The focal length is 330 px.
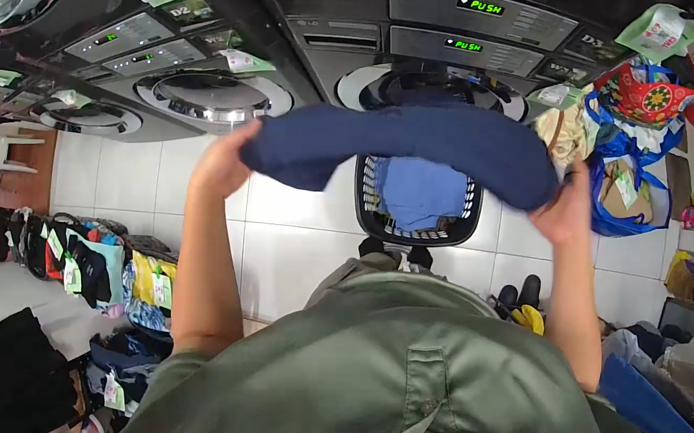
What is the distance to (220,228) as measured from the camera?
382 millimetres

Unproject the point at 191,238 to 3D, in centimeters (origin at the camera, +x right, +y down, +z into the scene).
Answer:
(-18.5, 2.2, 35.4)

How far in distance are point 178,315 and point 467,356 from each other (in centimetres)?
31.4

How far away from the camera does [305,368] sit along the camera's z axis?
200 mm

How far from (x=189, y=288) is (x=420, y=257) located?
1008 mm

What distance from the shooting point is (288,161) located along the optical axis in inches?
15.39

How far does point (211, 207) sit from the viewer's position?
1.205ft

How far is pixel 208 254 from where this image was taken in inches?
14.19

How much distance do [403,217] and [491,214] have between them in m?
0.508

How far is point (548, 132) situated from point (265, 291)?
136.0 cm

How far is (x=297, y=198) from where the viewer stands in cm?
154.1

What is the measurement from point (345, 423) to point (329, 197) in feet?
4.651

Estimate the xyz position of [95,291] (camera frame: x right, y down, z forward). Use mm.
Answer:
(-1043, 270, 1016)

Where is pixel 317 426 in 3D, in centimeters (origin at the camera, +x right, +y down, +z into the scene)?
(-1.8, 12.6, 16.5)

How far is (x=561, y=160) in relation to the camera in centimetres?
94.8

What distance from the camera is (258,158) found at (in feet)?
1.274

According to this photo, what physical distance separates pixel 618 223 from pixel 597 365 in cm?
106.7

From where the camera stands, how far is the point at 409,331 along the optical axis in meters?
0.232
